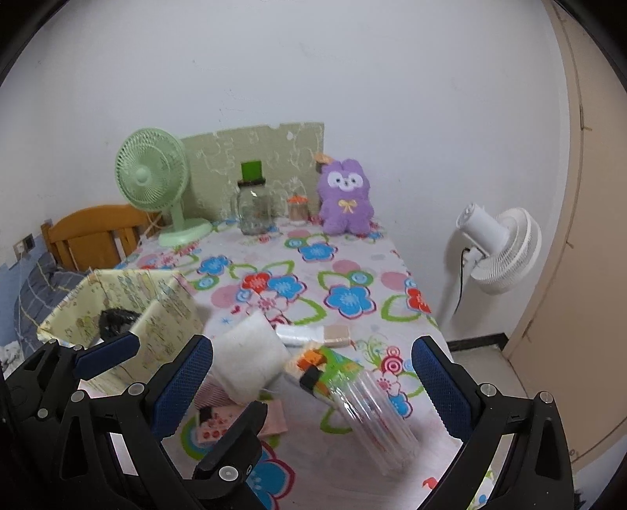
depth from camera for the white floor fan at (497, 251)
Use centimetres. I'd estimate 53.3 centimetres.
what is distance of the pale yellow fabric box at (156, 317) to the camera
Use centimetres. I'd say 20.8 centimetres.
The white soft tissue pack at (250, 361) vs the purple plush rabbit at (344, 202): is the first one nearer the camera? Yes.
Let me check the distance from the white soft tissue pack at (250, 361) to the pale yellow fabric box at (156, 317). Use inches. roughly 4.3 inches
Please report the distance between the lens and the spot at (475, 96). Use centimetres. It's roughly 47.9 centimetres from the lens.
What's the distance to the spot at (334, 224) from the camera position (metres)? Around 0.568 metres.
